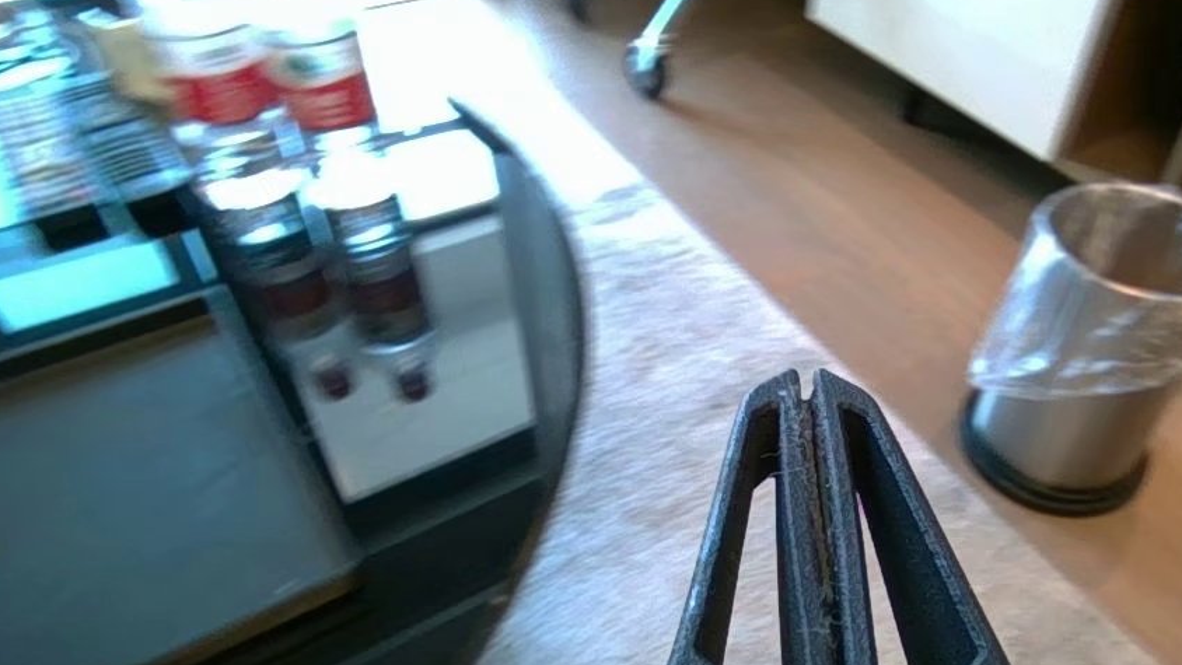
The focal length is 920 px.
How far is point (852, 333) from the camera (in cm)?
124.4
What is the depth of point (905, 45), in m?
1.516
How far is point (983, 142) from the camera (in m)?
1.624
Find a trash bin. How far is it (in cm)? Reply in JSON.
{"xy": [1072, 387], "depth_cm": 86.2}
